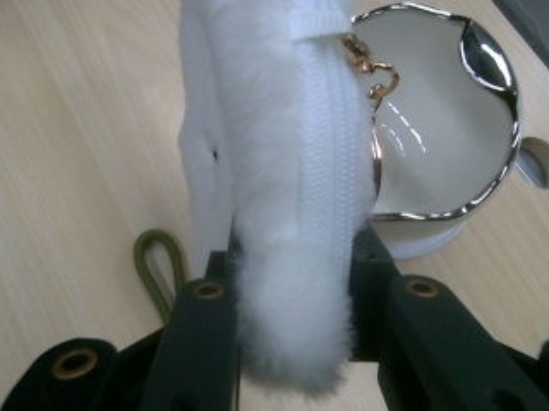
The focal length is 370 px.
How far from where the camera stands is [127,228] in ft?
0.814

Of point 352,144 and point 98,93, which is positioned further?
point 98,93

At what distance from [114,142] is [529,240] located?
33.5cm

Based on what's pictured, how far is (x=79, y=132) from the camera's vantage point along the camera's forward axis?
26.1 cm

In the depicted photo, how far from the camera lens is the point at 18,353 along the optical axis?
0.214 m

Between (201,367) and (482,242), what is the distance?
0.306m

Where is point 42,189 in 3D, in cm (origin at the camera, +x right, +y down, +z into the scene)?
(-15.7, -1.1, 24.4)

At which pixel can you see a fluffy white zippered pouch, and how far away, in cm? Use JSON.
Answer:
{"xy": [275, 172], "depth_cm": 8.0}

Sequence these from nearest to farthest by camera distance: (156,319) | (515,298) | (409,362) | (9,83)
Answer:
1. (409,362)
2. (156,319)
3. (9,83)
4. (515,298)

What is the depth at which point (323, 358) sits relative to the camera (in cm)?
7.2

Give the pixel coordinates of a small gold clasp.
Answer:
(376,72)

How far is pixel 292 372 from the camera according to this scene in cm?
7.1

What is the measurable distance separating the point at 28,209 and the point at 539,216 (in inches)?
15.53

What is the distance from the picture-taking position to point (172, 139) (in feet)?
0.898

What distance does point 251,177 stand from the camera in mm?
82

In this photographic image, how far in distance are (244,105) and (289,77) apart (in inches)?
0.45

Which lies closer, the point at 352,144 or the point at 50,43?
the point at 352,144

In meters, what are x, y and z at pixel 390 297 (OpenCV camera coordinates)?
(0.021, 0.017, 0.070)

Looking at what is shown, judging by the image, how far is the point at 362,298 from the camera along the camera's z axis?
7.6 cm
